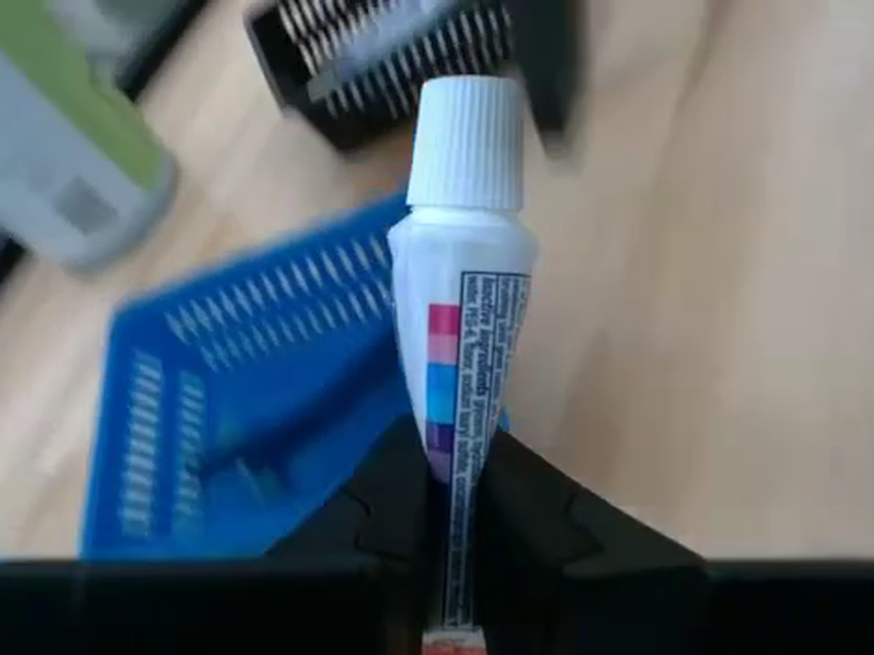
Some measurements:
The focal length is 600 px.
Q1. To reach the black basket at 291,49, which way would the white cap at 467,157 need to slide across the image, right or left?
A1. left

Q2. Taking the small white toothpaste tube as the fixed target, in which direction, right or left, must the black basket at 291,49 travel within the frame?
A2. right

Q3. With the small white toothpaste tube as the fixed target, is the black basket at 291,49 moved down or up in the image?
A3. down

Q4. Would getting the small white toothpaste tube to the black basket at 291,49 involve moving it closer to the camera or farther from the camera?
A4. farther

Q5. Imagine the robot picked up the white cap at 467,157 and placed it at the black basket at 291,49. Would it have moved the object closer to the camera or farther from the camera?
A5. farther

